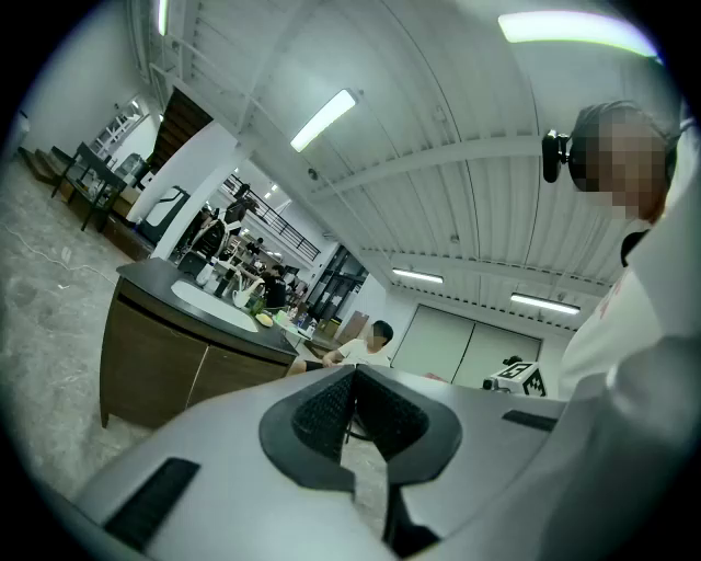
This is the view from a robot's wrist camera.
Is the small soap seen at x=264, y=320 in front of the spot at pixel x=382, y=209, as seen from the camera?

yes

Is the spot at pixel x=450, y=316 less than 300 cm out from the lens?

no

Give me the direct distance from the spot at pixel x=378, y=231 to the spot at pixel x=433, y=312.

I get 2883 mm.

